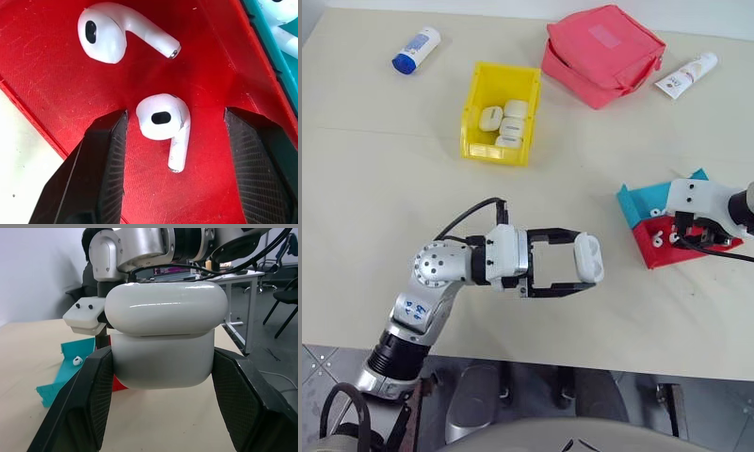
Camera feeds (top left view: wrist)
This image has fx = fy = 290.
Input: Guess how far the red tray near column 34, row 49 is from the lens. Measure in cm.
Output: About 10.1 cm.
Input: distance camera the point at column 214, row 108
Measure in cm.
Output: About 11.4 cm.
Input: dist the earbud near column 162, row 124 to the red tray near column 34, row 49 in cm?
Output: About 5.2 cm.
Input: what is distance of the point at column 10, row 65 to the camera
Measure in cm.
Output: About 10.3 cm.
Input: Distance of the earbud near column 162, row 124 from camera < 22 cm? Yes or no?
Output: Yes.
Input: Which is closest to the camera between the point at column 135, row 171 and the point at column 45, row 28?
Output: The point at column 45, row 28.
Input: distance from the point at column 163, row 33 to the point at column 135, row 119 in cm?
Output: About 3.5 cm.
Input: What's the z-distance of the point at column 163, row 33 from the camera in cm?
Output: About 9.6 cm.
